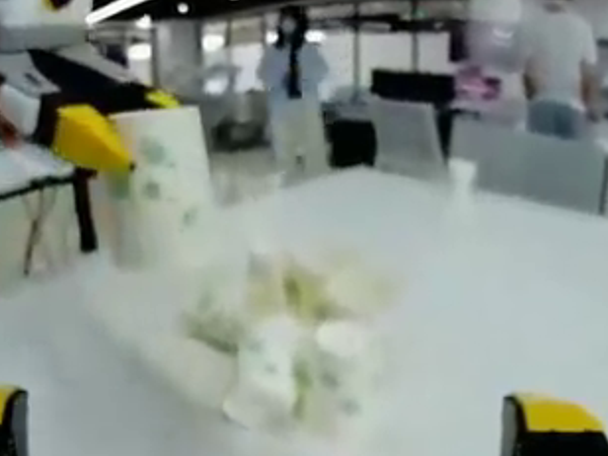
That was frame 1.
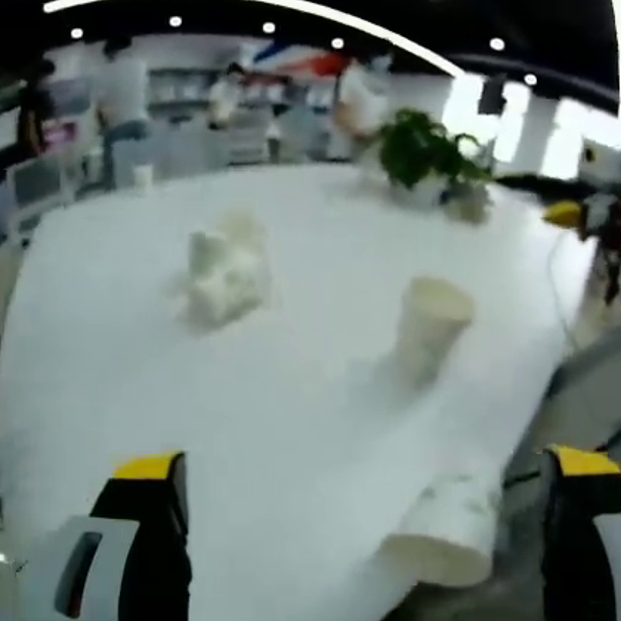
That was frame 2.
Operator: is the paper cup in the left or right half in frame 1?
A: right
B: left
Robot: B
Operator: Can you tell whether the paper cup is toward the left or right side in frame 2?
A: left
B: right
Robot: B
